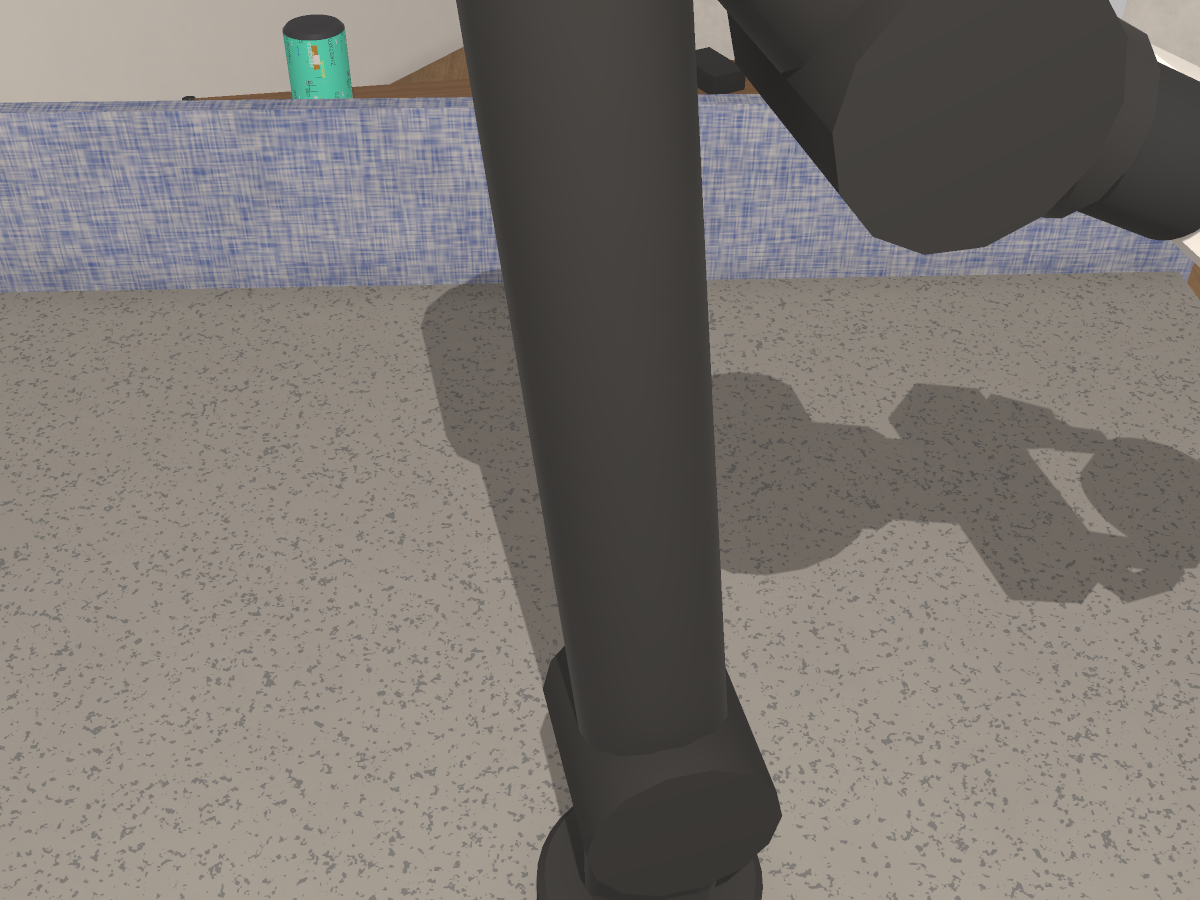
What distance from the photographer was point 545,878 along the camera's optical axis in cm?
65.2

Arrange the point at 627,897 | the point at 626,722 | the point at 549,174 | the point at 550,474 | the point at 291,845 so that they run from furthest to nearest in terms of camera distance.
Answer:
the point at 291,845 > the point at 627,897 > the point at 626,722 > the point at 550,474 > the point at 549,174

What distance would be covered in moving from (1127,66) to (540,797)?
1.640 feet

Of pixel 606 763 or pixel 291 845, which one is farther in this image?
pixel 291 845

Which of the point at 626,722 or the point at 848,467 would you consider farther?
the point at 848,467

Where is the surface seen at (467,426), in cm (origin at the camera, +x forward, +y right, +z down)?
(99.5, -10.2, -1.8)

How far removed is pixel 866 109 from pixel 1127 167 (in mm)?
106

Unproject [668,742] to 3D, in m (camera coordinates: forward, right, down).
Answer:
(0.539, 0.028, 0.122)

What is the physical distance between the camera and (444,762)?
0.750m

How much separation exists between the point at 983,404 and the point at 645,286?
0.691 m

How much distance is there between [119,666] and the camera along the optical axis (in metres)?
0.804

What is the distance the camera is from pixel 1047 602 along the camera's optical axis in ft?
2.803

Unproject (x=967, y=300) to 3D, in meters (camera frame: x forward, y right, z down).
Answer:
(1.141, 0.324, -0.132)

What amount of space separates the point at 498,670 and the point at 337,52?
2.766 feet

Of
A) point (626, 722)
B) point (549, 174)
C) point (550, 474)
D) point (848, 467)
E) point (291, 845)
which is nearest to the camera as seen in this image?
point (549, 174)

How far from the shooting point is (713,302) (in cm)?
113.5

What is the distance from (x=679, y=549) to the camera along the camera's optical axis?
0.472 metres

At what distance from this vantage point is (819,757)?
2.477 feet

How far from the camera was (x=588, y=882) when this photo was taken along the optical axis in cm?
64.2

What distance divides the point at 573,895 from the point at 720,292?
63.1 cm

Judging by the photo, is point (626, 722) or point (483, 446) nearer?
point (626, 722)

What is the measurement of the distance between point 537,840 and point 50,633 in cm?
35.0

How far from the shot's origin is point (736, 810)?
1.824 ft
